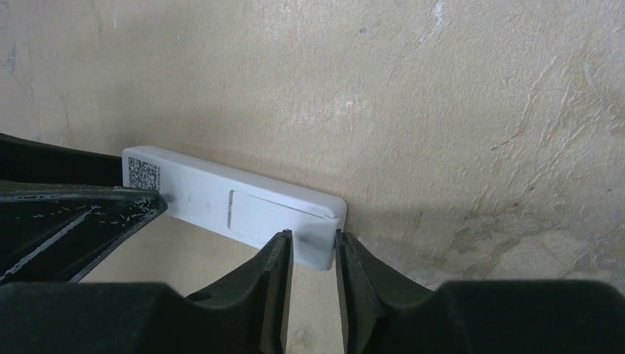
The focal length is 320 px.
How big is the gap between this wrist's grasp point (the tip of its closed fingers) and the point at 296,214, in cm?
1.7

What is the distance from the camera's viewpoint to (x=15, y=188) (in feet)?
0.442

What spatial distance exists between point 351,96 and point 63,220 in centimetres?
14.9

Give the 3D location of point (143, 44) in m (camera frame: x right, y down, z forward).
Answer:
(-0.114, -0.089, 0.206)

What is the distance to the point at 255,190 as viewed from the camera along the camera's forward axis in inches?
6.49

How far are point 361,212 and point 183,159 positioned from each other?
110mm

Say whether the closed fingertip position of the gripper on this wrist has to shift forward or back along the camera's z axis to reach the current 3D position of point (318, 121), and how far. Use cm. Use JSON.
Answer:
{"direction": "forward", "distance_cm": 1.8}

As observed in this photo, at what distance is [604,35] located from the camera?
11.5 cm

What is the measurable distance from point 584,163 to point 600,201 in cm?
1.7

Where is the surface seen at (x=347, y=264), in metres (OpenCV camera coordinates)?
(0.010, 0.029, 0.113)

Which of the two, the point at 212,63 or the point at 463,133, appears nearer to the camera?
the point at 463,133

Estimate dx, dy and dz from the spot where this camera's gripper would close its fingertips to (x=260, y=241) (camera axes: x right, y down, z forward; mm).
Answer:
(-29, 6, 21)

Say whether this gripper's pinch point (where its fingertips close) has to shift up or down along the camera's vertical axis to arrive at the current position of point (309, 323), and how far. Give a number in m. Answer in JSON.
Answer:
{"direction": "down", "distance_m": 0.061}

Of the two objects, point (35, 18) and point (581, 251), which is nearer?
point (581, 251)

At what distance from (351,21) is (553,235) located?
13.0 cm

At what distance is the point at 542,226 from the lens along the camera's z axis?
135 millimetres

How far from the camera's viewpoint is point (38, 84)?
26.0 centimetres

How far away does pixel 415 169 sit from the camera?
0.152 meters

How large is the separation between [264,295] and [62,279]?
137 mm

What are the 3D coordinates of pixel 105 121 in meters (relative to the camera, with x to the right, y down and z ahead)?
(-0.159, -0.045, 0.236)

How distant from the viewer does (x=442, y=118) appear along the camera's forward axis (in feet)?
0.467

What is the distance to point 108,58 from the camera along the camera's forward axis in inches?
8.69

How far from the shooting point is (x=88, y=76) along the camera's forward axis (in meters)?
0.233

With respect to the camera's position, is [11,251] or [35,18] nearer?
[11,251]

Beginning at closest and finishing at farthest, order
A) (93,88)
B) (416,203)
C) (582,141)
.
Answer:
(582,141)
(416,203)
(93,88)

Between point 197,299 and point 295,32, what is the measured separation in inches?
5.44

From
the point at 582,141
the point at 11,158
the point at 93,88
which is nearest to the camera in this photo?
the point at 582,141
